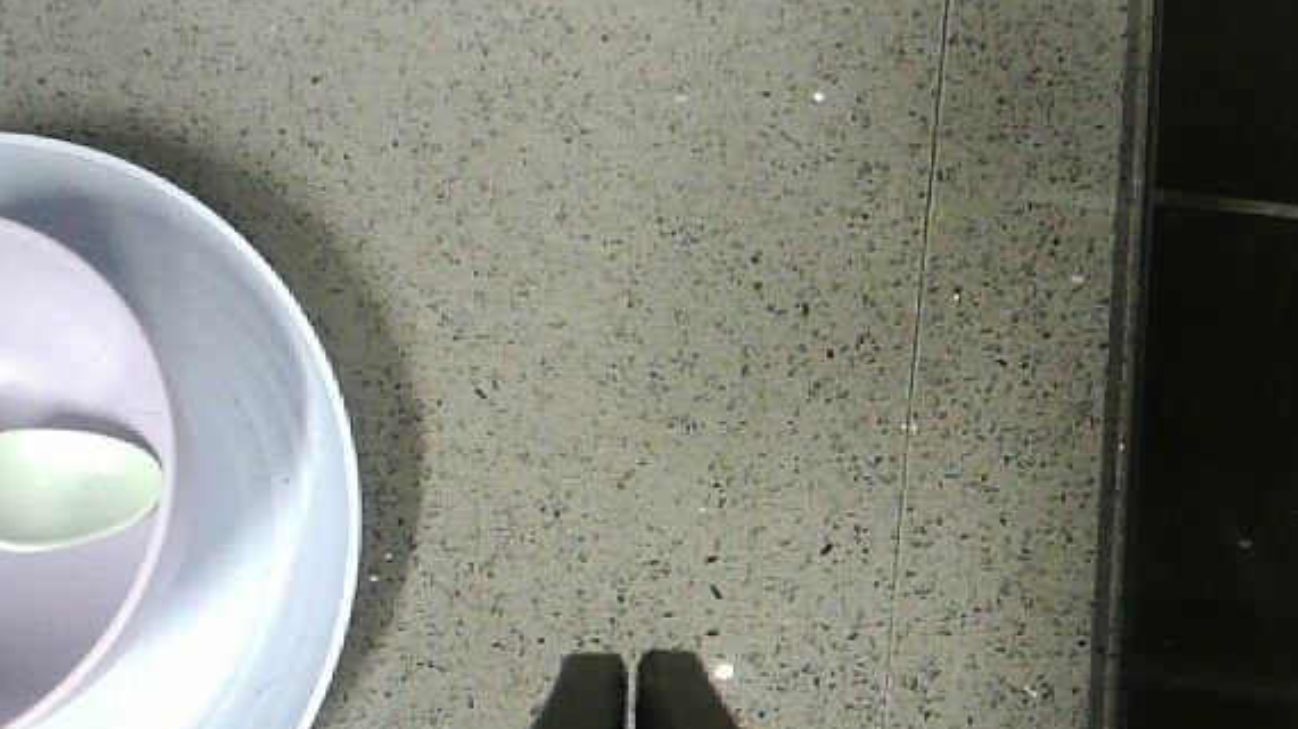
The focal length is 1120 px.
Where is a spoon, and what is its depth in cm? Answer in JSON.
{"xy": [26, 490], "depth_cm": 30.7}
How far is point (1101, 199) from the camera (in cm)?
32.8
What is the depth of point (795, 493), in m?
0.32
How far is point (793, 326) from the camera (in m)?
0.32
